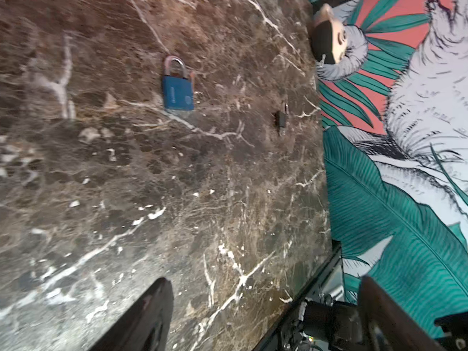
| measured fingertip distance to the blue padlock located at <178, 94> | 9.9 inches |
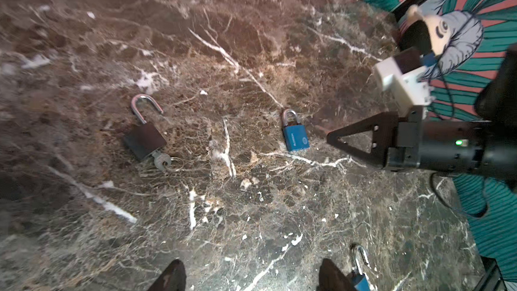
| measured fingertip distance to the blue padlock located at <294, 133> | 8.9 inches |
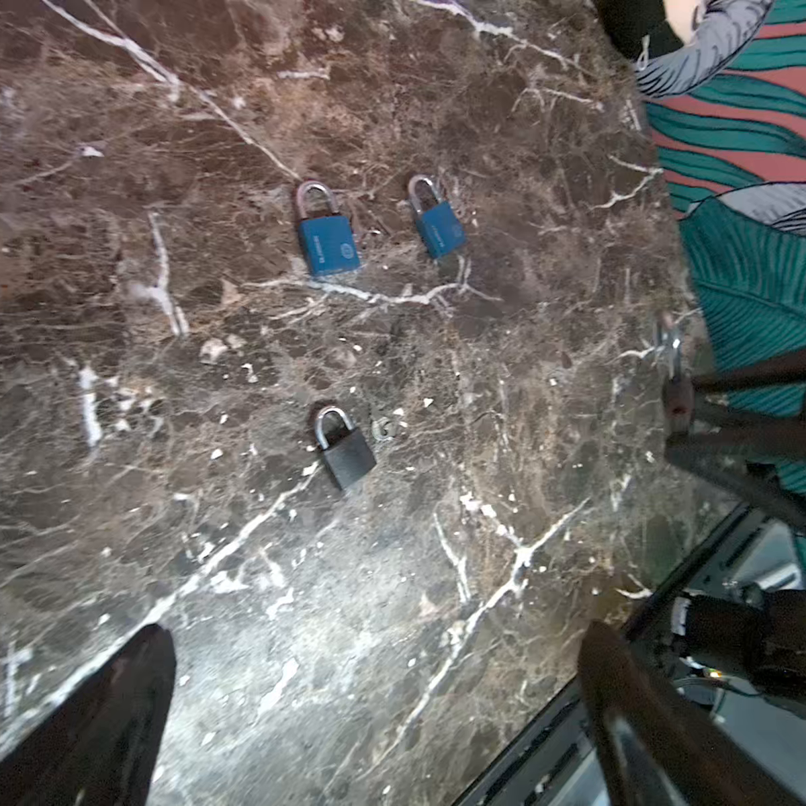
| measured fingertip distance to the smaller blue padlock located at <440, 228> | 12.8 inches |
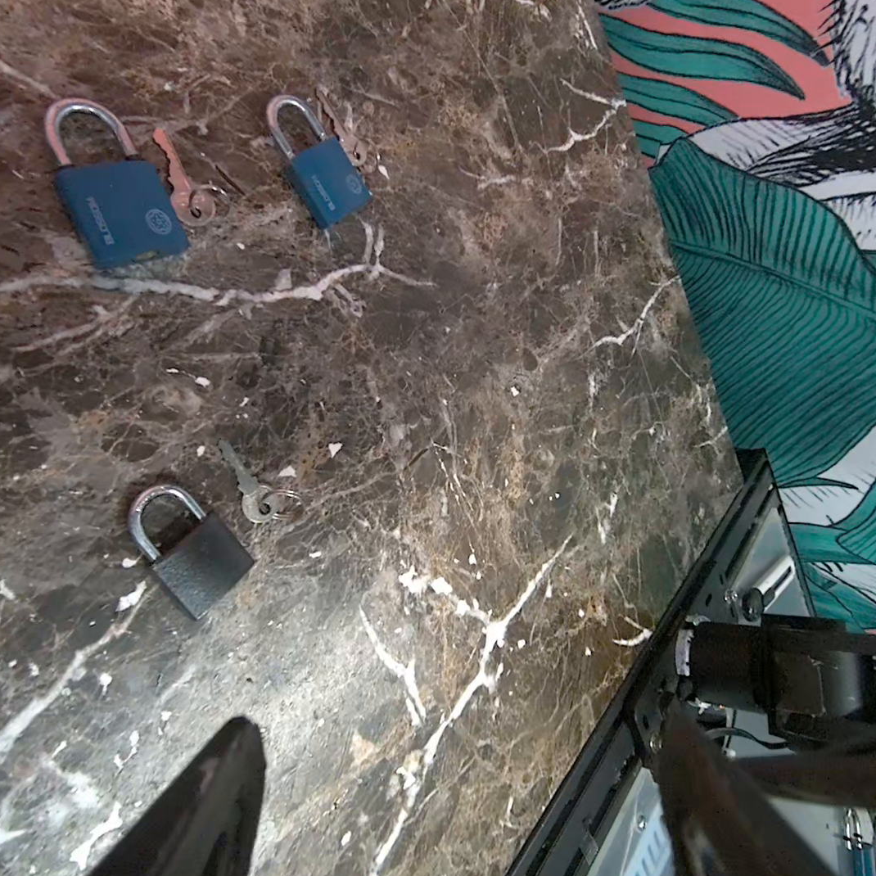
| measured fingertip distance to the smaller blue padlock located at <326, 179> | 10.6 inches |
